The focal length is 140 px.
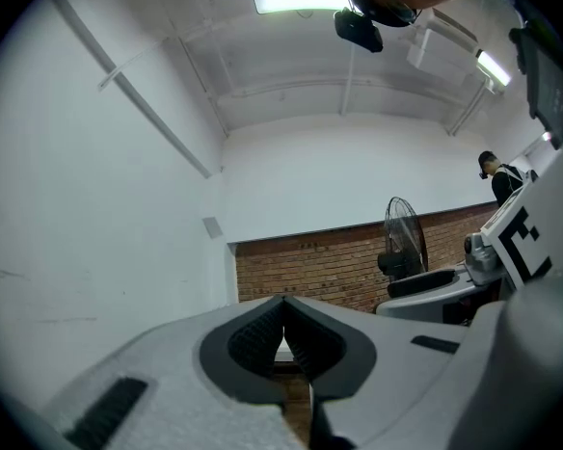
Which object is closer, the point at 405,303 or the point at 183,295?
the point at 405,303

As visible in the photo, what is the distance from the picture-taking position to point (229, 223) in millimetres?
1468

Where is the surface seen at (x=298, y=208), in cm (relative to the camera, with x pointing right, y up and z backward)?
(16.7, 16.3, -142.5)

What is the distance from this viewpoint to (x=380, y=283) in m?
1.232

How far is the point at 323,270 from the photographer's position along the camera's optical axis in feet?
4.463

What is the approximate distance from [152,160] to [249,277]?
1.327m

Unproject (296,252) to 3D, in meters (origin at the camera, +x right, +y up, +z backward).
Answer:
(0.152, -0.285, -1.450)

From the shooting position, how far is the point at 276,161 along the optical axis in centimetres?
162.7

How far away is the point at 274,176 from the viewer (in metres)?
1.566

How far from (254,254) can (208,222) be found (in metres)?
0.575

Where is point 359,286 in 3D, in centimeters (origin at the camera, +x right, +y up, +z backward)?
(76.0, -60.7, -126.0)

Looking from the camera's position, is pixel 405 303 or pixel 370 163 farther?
pixel 370 163

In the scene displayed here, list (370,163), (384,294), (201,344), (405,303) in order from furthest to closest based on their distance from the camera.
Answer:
(370,163)
(384,294)
(405,303)
(201,344)

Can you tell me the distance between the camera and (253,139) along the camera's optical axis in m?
1.792

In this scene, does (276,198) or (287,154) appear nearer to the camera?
(276,198)

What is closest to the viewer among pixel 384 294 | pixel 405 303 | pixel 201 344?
pixel 201 344

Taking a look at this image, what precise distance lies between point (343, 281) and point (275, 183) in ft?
4.056

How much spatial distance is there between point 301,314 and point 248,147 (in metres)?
2.033

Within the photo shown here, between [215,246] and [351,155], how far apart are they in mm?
1825

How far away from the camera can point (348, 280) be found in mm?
1293

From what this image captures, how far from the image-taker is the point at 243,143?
1794 millimetres

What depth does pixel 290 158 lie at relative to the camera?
161.3 cm

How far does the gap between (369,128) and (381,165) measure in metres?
0.683
